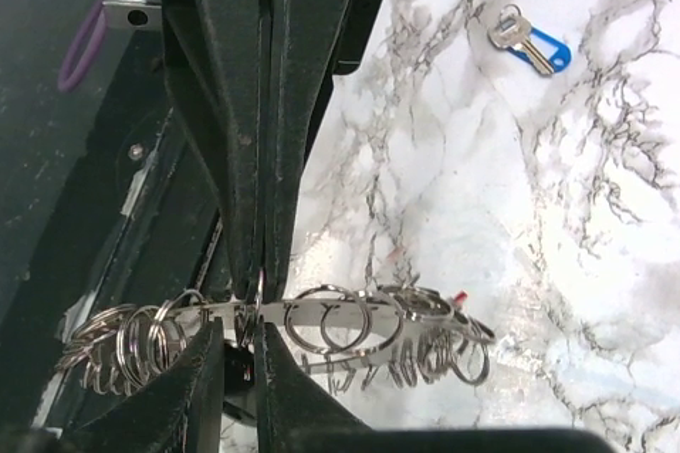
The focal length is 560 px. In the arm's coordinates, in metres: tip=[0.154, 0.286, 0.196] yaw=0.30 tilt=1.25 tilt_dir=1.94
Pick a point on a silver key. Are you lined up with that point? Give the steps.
Silver key: at (511, 31)
Where the gripper would land, going straight down: (239, 336)
Gap right in the picture ≈ 0.140 m
Gap up in the picture ≈ 0.242 m
Picture right, in the arm's axes = (cos(yaw), sin(yaw)) = (cos(0.30), sin(0.30)) = (0.955, 0.296)
Picture up, in the arm's axes = (-sin(yaw), cos(yaw)) = (-0.296, 0.955)
Move = gap right × picture right + gap up × picture up = 0.140 × (0.955, 0.296) + 0.242 × (-0.296, 0.955) = (0.062, 0.273) m
New position = tip + move = (0.154, 0.286) + (0.062, 0.273) = (0.216, 0.559) m
Length of the move = √(0.062² + 0.273²) = 0.280 m
Lined up (within 0.02 m)? 0.280 ≥ 0.02, so no
